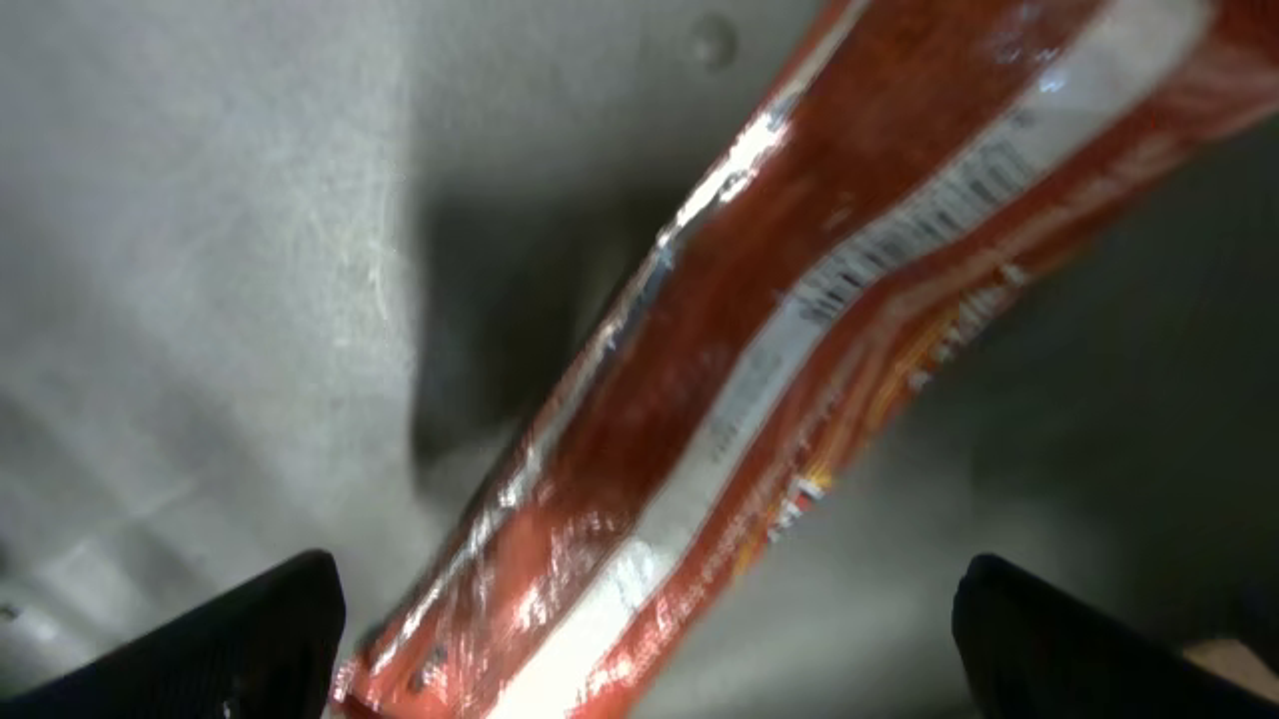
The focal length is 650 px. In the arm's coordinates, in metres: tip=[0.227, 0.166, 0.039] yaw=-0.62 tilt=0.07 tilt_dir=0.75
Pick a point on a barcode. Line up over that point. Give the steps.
Barcode: pixel (988, 176)
Spot straight below the gripper: (638, 515)
Gap right in the picture ≈ 0.048 m
Gap up in the picture ≈ 0.057 m
Picture right, in the arm's axes = (cos(yaw), sin(yaw)) = (cos(-0.62), sin(-0.62)) = (0.814, -0.581)
Picture up, in the arm's axes = (-sin(yaw), cos(yaw)) = (0.581, 0.814)
Move = gap right × picture right + gap up × picture up = 0.048 × (0.814, -0.581) + 0.057 × (0.581, 0.814) = (0.072, 0.019) m
New position = tip + move = (0.227, 0.166) + (0.072, 0.019) = (0.299, 0.185) m
Distance to move = √(0.072² + 0.019²) = 0.074 m
Lined up to begin with (within 0.02 m)? 0.074 ≥ 0.02, so no
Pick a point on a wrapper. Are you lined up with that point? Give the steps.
Wrapper: pixel (966, 126)
Spot straight below the gripper: (638, 515)
Gap right in the picture ≈ 0.044 m
Gap up in the picture ≈ 0.064 m
Picture right, in the arm's axes = (cos(yaw), sin(yaw)) = (cos(-0.62), sin(-0.62)) = (0.814, -0.581)
Picture up, in the arm's axes = (-sin(yaw), cos(yaw)) = (0.581, 0.814)
Move = gap right × picture right + gap up × picture up = 0.044 × (0.814, -0.581) + 0.064 × (0.581, 0.814) = (0.073, 0.027) m
New position = tip + move = (0.227, 0.166) + (0.073, 0.027) = (0.300, 0.193) m
Distance to move = √(0.073² + 0.027²) = 0.078 m
Lined up (within 0.02 m)? 0.078 ≥ 0.02, so no
